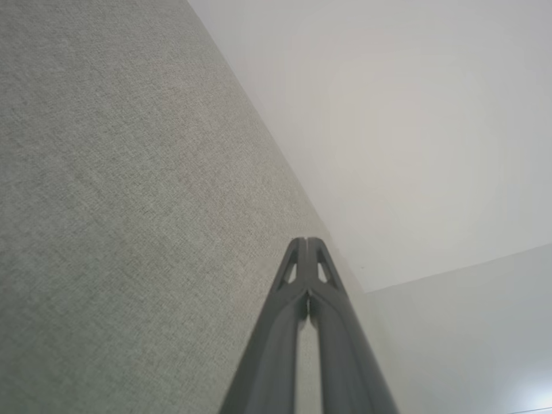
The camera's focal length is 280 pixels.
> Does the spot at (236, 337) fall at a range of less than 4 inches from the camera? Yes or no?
no
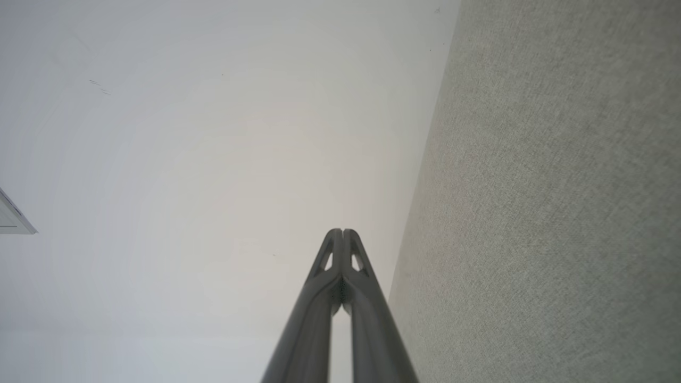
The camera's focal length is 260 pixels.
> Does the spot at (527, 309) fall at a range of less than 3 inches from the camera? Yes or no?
no
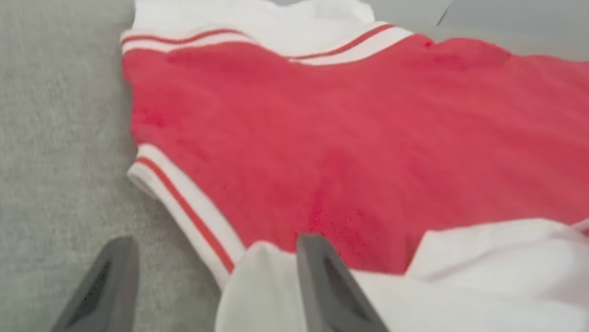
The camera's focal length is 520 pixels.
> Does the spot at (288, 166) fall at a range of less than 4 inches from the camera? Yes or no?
no
